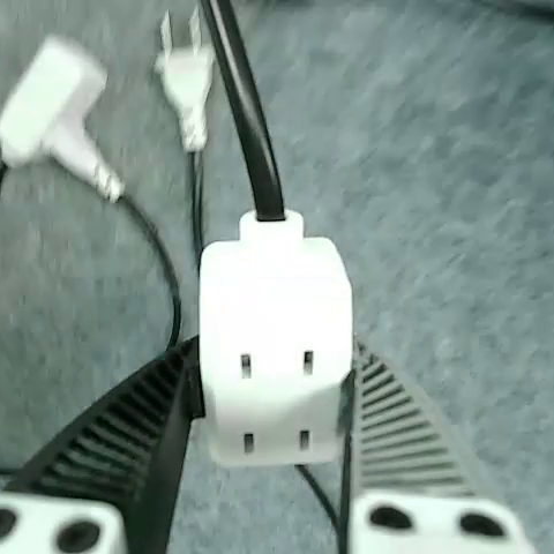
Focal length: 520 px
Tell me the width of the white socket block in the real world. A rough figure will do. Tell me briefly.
Around 32mm across.
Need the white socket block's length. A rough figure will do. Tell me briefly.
Approximately 56mm.
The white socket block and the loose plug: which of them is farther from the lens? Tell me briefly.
Probably the loose plug.
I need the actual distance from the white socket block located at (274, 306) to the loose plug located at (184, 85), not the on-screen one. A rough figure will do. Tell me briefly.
Around 147mm, point to point.
